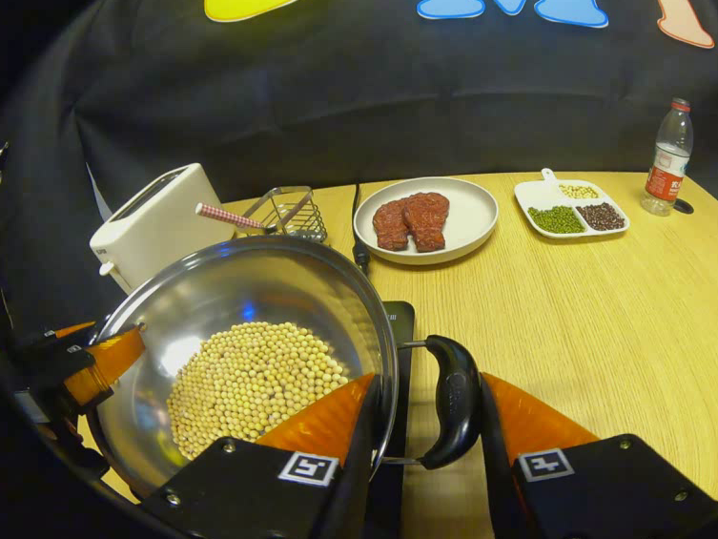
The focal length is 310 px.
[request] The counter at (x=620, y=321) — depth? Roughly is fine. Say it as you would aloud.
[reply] nine inches
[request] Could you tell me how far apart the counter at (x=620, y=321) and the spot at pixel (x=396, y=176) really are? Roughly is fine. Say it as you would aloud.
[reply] nineteen inches
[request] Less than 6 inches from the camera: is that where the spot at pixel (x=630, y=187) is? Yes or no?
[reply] no
